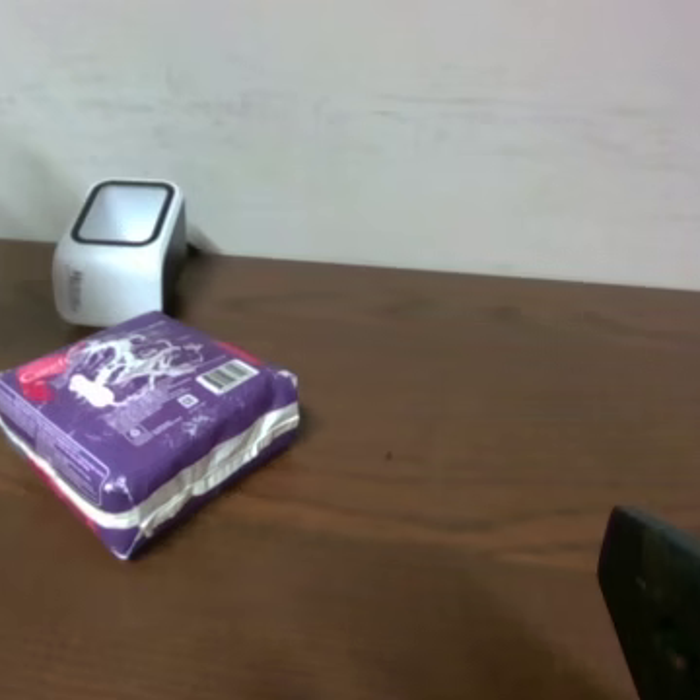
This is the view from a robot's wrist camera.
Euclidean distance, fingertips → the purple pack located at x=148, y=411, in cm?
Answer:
22.2 centimetres, roughly.
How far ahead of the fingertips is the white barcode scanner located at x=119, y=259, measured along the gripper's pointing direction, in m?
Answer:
0.380 metres more.
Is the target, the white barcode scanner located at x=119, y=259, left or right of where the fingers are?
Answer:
Left, that's it.
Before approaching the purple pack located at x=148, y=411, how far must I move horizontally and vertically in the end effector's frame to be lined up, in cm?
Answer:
The alignment correction needed for the purple pack located at x=148, y=411 in the gripper's own frame is 5.9 centimetres to the left and 8.5 centimetres down.
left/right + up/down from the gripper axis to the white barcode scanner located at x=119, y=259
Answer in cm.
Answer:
Move the gripper 11.2 centimetres to the left and 6.4 centimetres down.
